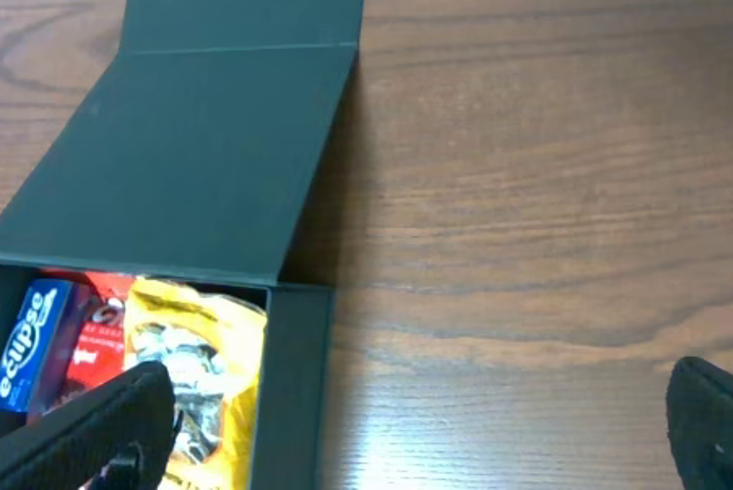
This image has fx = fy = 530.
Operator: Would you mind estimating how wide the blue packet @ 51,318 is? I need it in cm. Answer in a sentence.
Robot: The true width of the blue packet @ 51,318 is 3.9 cm.
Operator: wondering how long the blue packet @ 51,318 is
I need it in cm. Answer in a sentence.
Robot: The actual length of the blue packet @ 51,318 is close to 7.8 cm.
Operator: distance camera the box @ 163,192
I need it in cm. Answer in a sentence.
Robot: The range from the camera to the box @ 163,192 is 31.3 cm.
